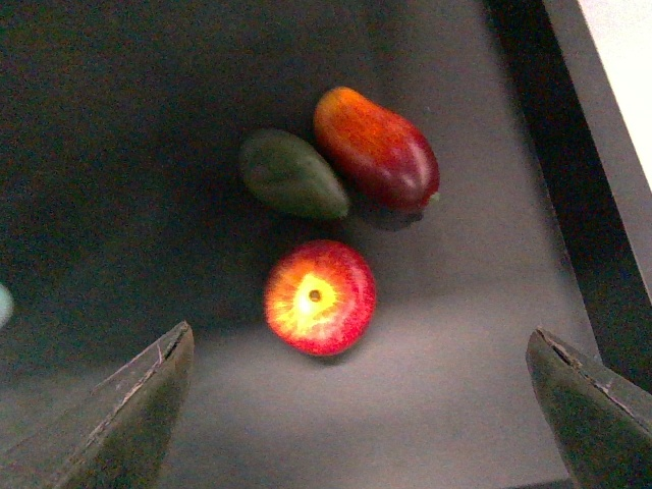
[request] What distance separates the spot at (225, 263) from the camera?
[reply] About 33.5 cm.
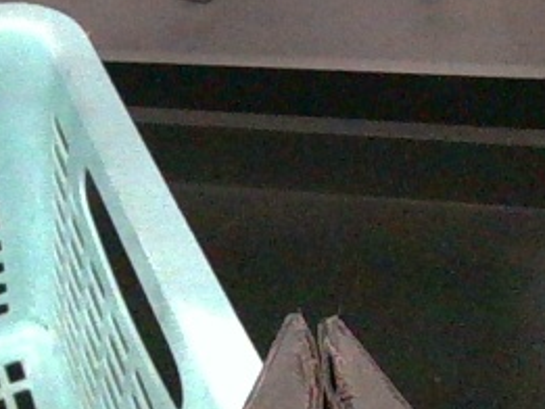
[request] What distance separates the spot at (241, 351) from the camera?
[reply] About 23.9 cm.
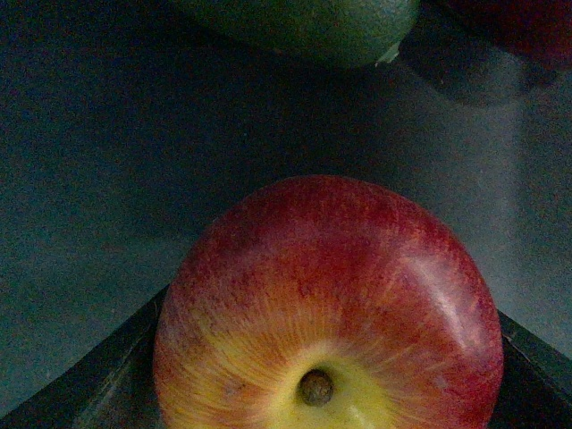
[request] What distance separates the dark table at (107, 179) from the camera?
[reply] About 12.8 cm.
